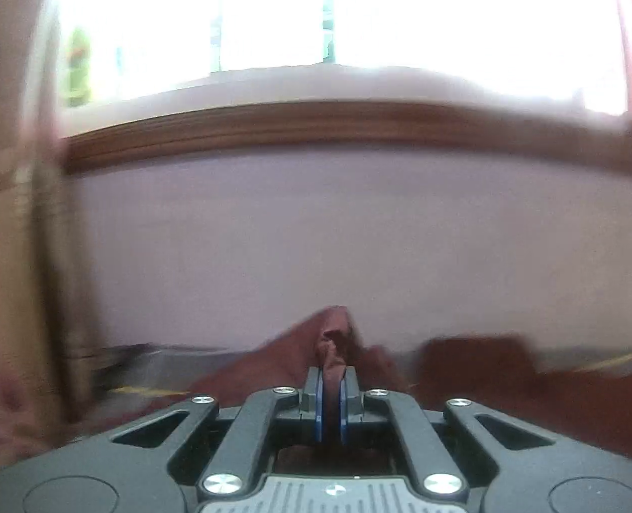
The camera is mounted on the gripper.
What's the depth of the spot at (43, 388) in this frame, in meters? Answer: 0.432
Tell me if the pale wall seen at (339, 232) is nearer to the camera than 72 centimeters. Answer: Yes.
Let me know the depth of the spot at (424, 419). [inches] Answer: 3.2
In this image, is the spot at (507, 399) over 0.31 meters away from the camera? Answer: Yes.
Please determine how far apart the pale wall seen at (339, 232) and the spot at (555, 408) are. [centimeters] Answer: 39.3
